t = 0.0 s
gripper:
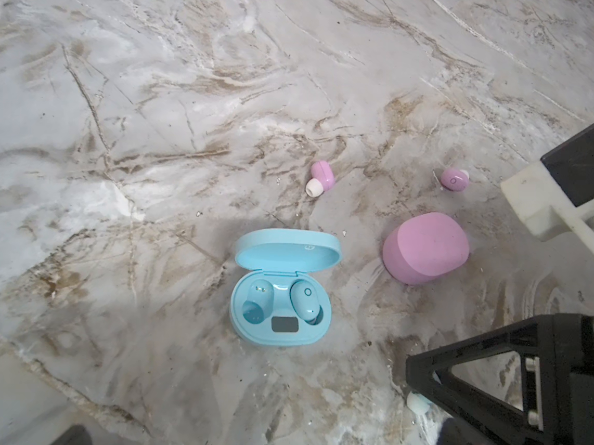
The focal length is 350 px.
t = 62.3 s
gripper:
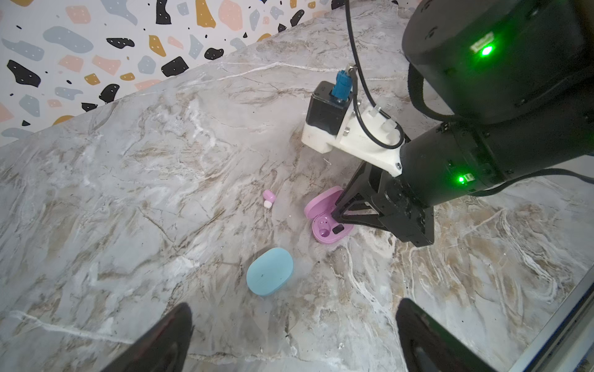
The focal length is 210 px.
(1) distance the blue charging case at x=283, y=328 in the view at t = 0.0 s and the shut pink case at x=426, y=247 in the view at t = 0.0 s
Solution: 11.3 centimeters
